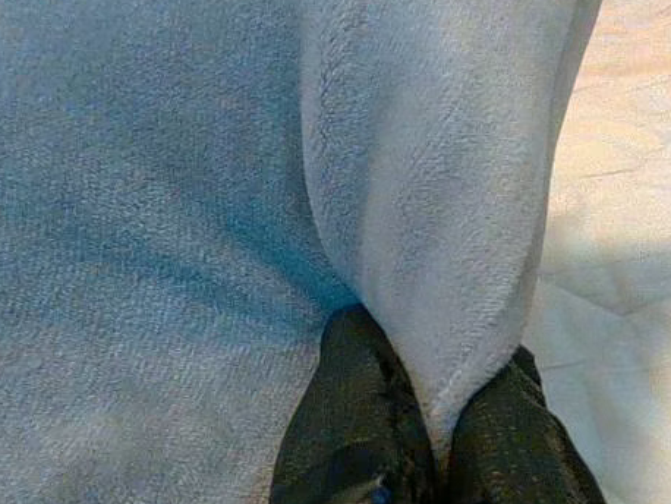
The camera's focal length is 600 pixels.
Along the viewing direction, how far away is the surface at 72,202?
0.092 meters
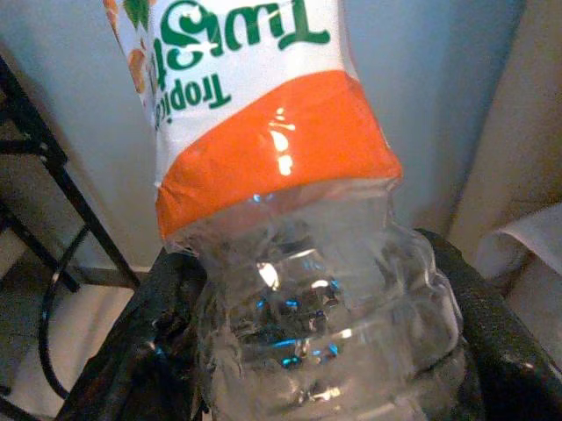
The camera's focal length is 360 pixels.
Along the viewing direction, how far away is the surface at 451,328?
0.063 meters
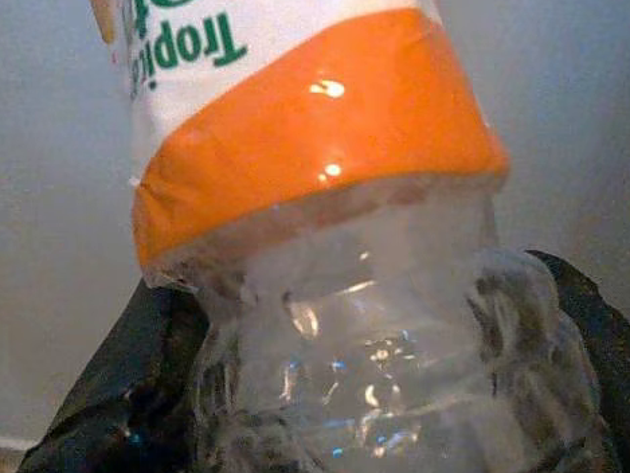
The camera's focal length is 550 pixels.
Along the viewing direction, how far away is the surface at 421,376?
0.062 meters
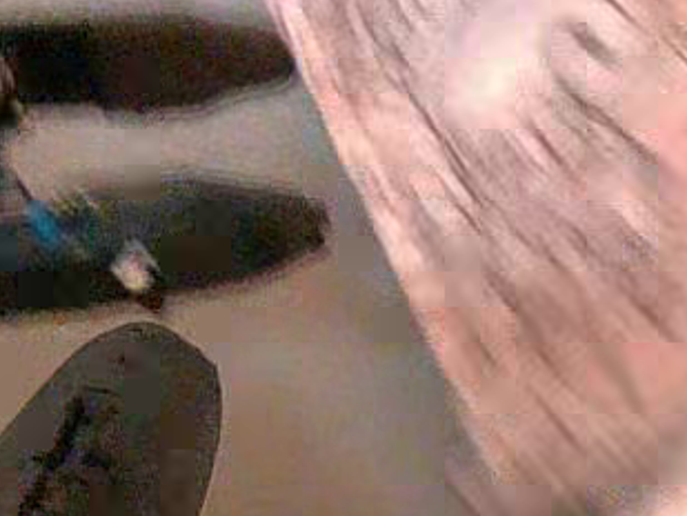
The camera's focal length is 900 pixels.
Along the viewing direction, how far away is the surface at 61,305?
0.188 meters
